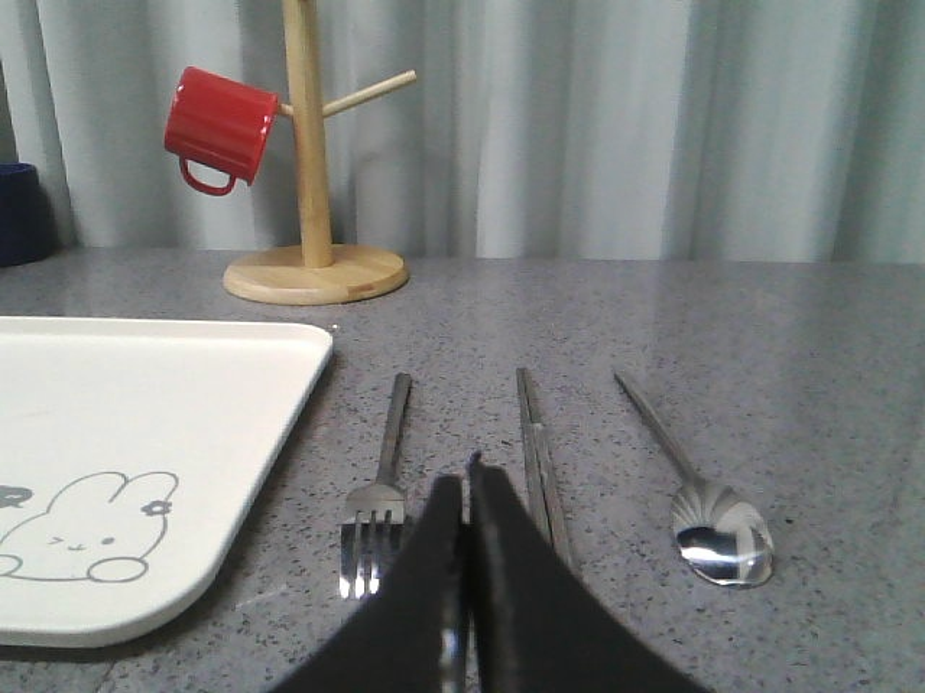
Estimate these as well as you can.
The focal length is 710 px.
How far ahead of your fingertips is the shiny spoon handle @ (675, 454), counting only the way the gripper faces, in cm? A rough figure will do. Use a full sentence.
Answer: The fingertips would come level with the shiny spoon handle @ (675, 454) after a forward move of 20 centimetres.
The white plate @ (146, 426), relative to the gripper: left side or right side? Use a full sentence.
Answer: To line up with the white plate @ (146, 426), the gripper must shift left.
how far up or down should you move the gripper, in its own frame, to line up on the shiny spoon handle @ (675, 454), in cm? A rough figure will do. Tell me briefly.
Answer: Go 10 centimetres down.
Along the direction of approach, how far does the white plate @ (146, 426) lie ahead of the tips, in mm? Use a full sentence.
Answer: Ignoring sideways offset, the white plate @ (146, 426) is ahead of the fingertips along the gripper's pointing direction by 218 millimetres.
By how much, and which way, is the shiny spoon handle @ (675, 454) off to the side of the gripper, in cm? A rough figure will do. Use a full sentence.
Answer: The off-center distance of the shiny spoon handle @ (675, 454) from the gripper centerline is 10 centimetres right.
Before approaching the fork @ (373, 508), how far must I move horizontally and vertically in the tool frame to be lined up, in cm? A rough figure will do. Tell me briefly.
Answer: The gripper should go 4 centimetres left and 10 centimetres down.
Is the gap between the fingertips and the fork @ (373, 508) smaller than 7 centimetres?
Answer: no
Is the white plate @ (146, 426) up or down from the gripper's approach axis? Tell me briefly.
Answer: The gripper should go down.
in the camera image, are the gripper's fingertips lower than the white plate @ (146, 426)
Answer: Yes.
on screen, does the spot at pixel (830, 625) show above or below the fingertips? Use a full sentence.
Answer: The spot at pixel (830, 625) appears below the fingertips in the picture.
